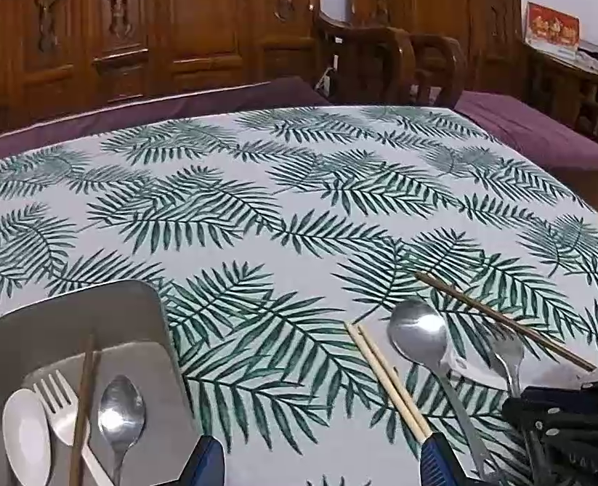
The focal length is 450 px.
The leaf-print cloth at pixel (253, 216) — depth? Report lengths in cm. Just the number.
44.2
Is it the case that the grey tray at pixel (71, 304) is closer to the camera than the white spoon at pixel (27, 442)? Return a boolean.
False
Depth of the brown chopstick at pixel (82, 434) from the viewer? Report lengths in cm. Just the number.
22.2
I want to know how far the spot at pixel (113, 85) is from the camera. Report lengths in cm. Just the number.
118.8
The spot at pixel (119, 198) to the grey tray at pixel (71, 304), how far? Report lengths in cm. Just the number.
23.8
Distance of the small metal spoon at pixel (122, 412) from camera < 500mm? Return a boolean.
True
